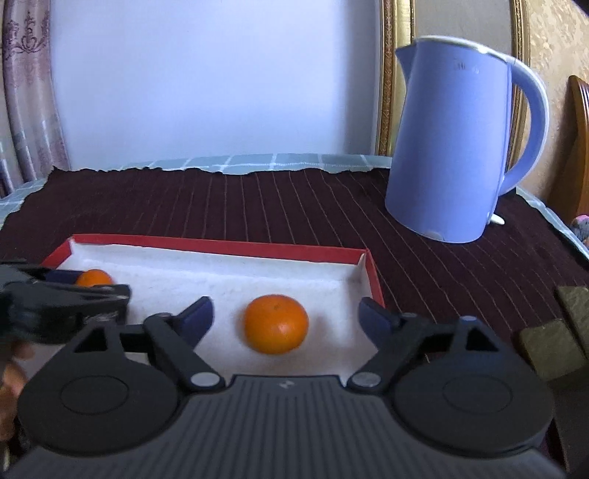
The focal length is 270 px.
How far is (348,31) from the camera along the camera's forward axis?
1.792ft

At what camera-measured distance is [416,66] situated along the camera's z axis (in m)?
0.239

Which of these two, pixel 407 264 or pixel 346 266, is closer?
pixel 346 266

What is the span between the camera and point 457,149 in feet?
0.794

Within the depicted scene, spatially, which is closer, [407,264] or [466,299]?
[466,299]

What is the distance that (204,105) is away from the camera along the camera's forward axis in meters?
0.718

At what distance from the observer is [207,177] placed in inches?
17.24

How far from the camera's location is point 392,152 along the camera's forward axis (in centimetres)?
60.4

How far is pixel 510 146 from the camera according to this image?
516 mm

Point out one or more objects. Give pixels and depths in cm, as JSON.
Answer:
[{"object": "blue electric kettle", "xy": [453, 147], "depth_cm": 24.3}]

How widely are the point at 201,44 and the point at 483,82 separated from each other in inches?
28.28

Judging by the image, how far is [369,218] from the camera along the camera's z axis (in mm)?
330

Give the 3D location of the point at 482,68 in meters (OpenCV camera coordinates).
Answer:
(0.200, -0.171, 0.188)

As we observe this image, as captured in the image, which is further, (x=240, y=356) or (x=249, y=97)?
(x=249, y=97)

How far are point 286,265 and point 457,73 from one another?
0.849 ft

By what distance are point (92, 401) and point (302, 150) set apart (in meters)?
0.776

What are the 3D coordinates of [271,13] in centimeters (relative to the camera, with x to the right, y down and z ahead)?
(-4.1, -58.0, 54.5)

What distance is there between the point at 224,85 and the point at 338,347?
73.8cm
